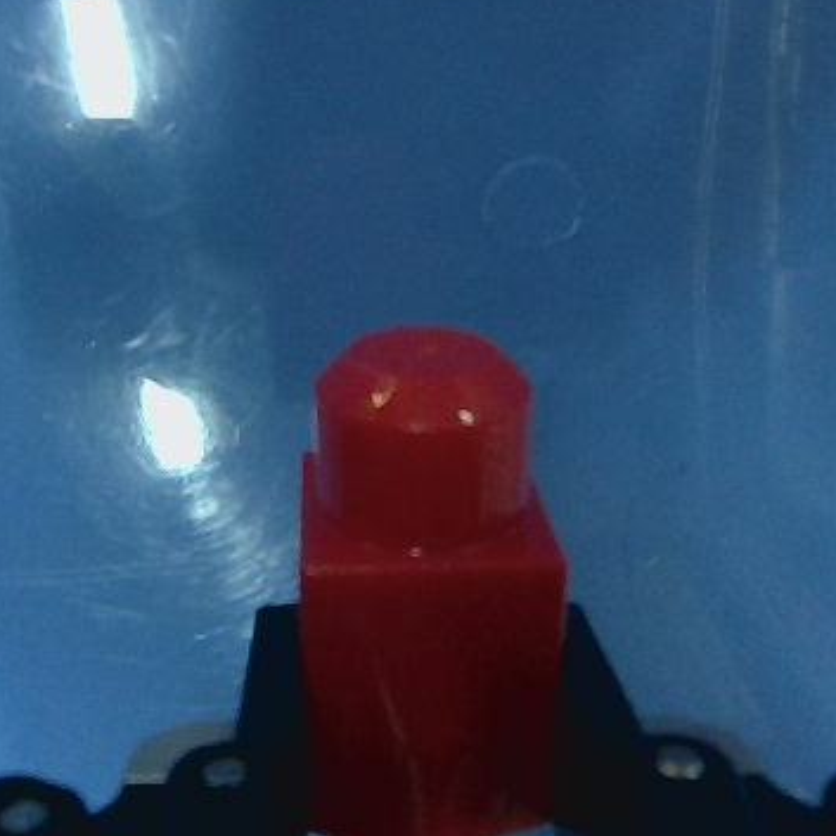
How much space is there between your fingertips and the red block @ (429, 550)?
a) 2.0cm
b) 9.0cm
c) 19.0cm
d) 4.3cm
d

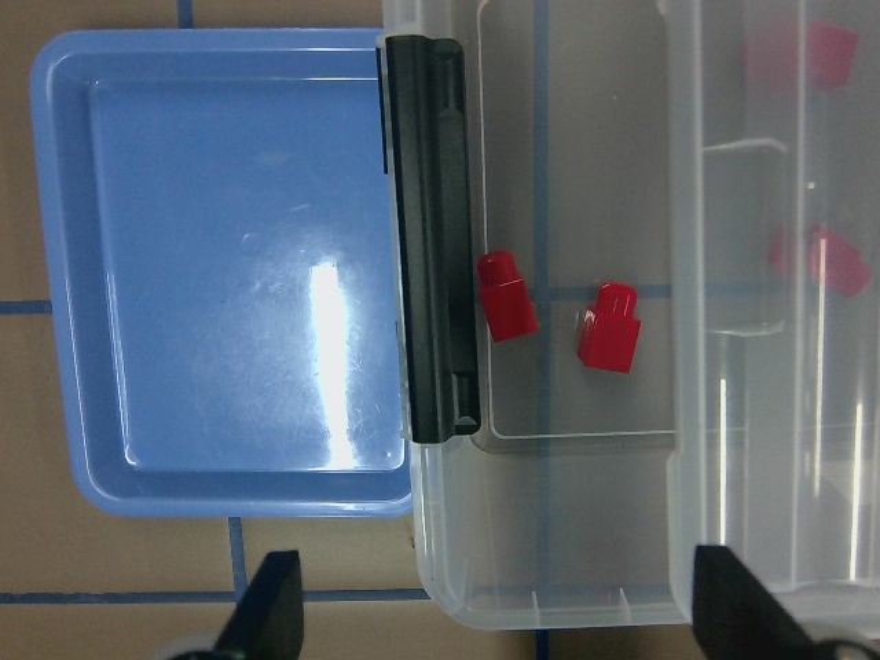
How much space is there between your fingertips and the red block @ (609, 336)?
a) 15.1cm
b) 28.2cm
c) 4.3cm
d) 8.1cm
b

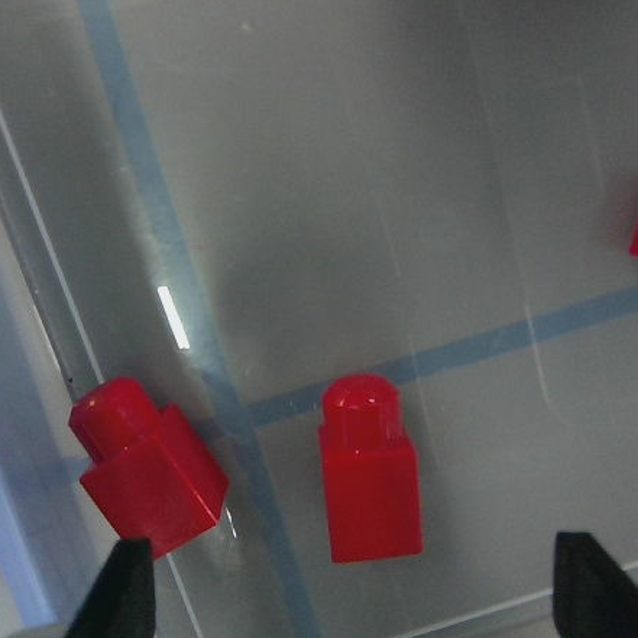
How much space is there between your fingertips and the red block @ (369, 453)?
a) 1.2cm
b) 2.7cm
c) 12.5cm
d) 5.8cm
d

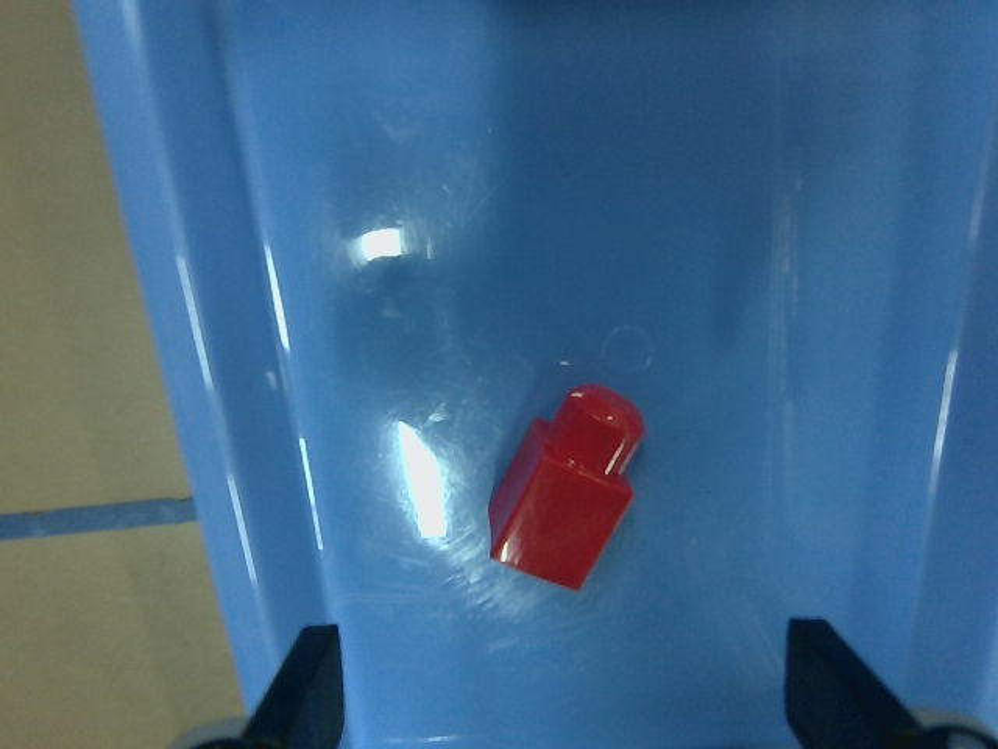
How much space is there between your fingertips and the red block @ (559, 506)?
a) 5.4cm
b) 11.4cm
a

